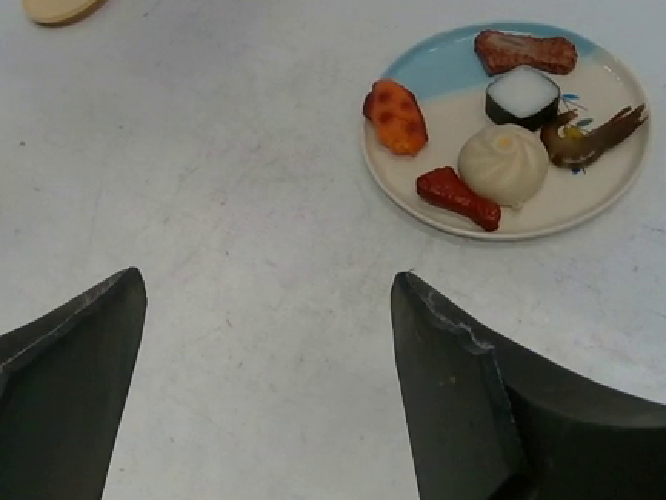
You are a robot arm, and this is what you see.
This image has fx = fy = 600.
Question: When the wrist drifts left in the image from above the white dumpling at [503, 160], is it going away from or toward the food at [391, 106]?
A. away from B. toward
Answer: B

Question: Pushing the white dumpling at [503, 160] away from the food at [391, 106]: left or right, camera view?
A. right B. left
Answer: A

